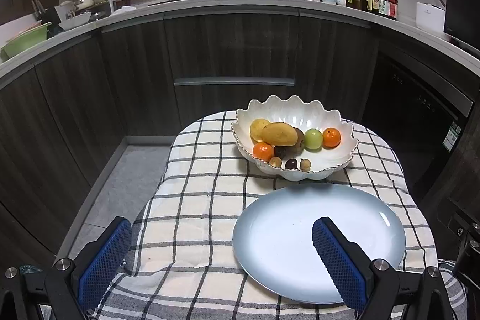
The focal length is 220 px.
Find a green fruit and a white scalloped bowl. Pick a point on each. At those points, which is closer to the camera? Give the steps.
Green fruit: at (312, 138), depth ≈ 47.0 cm
White scalloped bowl: at (306, 116), depth ≈ 55.6 cm
Depths: 47.0 < 55.6
Closer to the camera: green fruit
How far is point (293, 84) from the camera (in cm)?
98.4
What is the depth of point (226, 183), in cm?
44.2
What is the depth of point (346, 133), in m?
0.46
